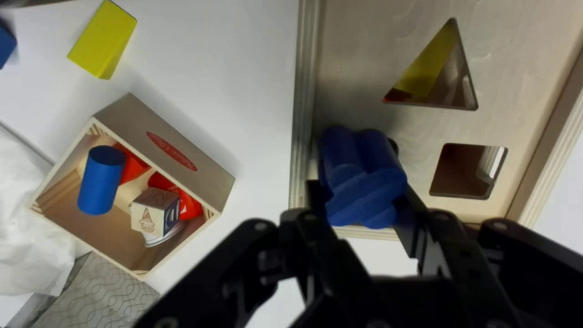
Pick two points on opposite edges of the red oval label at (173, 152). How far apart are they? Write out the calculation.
Real span ≈ 5.6 cm
Edge pixels: (146, 132), (197, 170)
Span in the image = √((197 − 146)² + (170 − 132)²) = 64 px
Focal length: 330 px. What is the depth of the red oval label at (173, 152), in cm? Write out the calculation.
Depth = focal length × real span / span in the image = 330 × 5.6 / 64 = 28.9 cm
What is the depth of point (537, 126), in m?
0.17
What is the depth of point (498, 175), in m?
0.19
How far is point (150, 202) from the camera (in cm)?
28.6
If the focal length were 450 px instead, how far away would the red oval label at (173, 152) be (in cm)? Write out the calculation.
Depth = focal length × real span / span in the image = 450 × 5.6 / 64 = 39.4 cm
